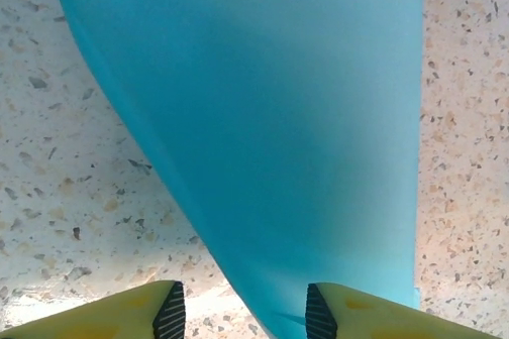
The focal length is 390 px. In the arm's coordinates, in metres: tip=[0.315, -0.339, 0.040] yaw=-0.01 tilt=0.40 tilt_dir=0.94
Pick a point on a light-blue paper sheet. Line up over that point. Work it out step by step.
Light-blue paper sheet: at (262, 78)
Spot straight below the gripper: (224, 254)
Gap right in the picture ≈ 0.010 m
Gap up in the picture ≈ 0.053 m
Picture right, in the arm's axes = (cos(yaw), sin(yaw)) = (cos(-0.01), sin(-0.01)) = (1.000, -0.010)
Picture up, in the arm's axes = (-sin(yaw), cos(yaw)) = (0.010, 1.000)
Move = gap right · picture right + gap up · picture up = 0.010 · (1.000, -0.010) + 0.053 · (0.010, 1.000) = (0.011, 0.053) m
Target = tip + move = (0.315, -0.339) + (0.011, 0.053) = (0.326, -0.286) m
Length of the move = √(0.011² + 0.053²) = 0.054 m
Lined up before the move (within 0.02 m)? 0.054 ≥ 0.02, so no
